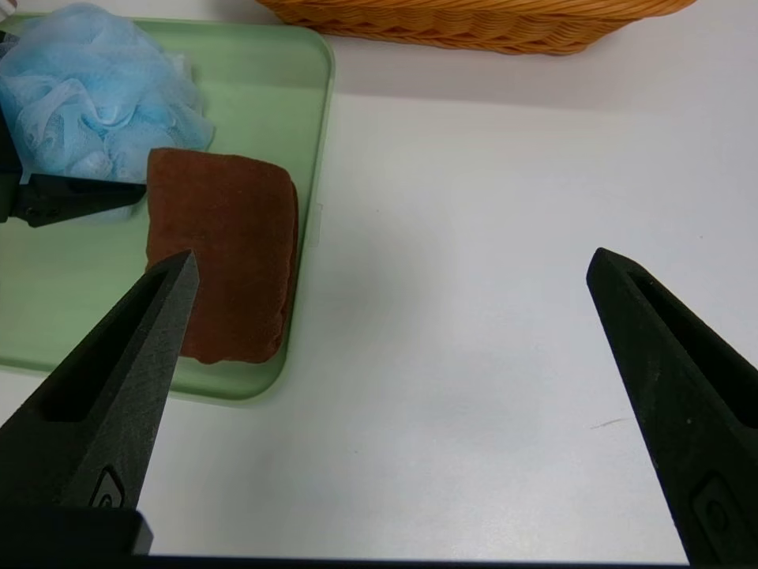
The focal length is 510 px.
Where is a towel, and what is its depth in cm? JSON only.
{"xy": [221, 198], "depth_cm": 29.5}
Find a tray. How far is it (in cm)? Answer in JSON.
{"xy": [63, 267], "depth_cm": 35.9}
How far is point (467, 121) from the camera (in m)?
0.36
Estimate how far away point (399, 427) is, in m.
0.32
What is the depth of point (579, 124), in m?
0.35
